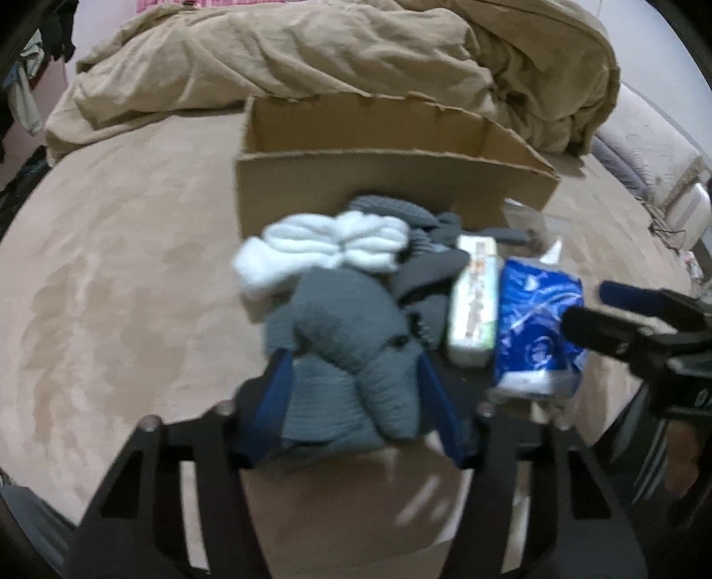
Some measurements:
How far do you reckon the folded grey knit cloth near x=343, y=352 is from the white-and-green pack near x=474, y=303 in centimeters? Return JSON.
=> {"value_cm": 6.5}
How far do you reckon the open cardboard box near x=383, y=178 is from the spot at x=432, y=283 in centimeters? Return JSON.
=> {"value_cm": 6.4}
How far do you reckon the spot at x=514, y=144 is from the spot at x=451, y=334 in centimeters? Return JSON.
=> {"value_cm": 22.8}
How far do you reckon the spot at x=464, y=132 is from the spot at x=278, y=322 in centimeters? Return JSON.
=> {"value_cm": 27.0}
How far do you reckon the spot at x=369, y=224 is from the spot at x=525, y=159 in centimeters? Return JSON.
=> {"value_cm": 19.7}
